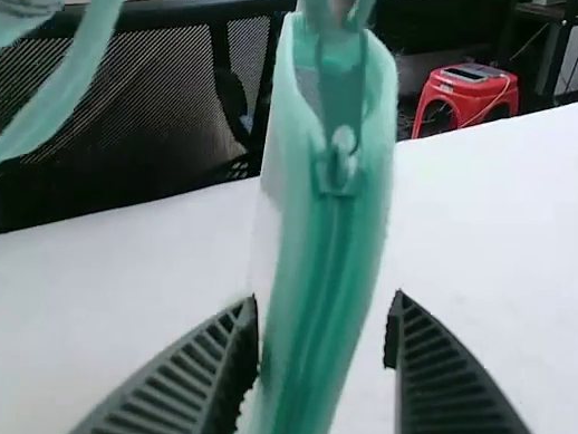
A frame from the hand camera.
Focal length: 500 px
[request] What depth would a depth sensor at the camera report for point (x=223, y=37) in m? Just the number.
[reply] 0.554
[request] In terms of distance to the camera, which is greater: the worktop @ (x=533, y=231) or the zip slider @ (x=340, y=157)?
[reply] worktop
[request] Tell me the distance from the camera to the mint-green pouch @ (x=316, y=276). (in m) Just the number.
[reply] 0.103
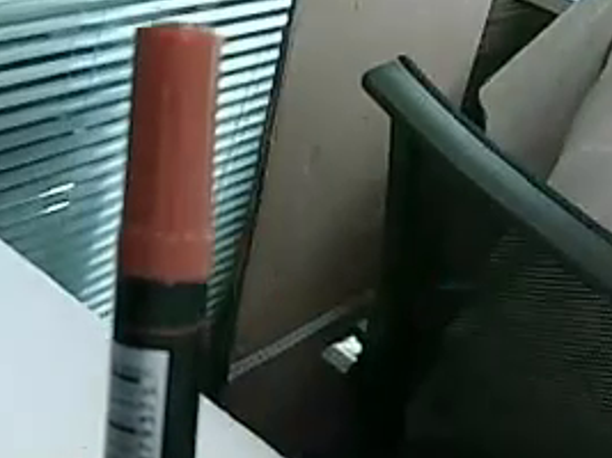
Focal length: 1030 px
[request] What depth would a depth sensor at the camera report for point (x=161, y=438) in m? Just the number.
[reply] 0.127
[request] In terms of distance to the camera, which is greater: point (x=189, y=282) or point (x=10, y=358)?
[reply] point (x=10, y=358)
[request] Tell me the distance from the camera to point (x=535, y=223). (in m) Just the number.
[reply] 0.551
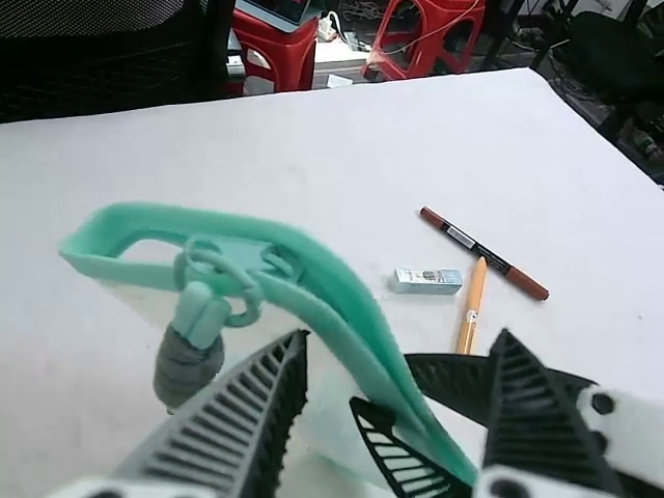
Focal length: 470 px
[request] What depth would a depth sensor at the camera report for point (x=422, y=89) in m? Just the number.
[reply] 0.562
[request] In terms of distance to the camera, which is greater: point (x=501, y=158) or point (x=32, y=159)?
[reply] point (x=501, y=158)
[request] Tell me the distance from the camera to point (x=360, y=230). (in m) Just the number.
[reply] 0.415
